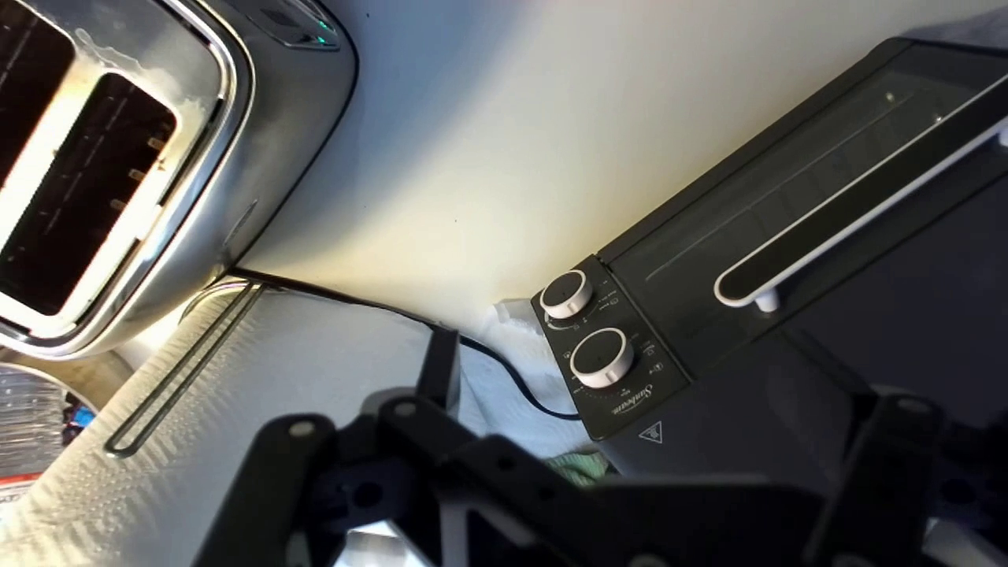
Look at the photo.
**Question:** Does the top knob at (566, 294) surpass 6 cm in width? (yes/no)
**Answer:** No

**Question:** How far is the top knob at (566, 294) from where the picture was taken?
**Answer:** 0.442 m.

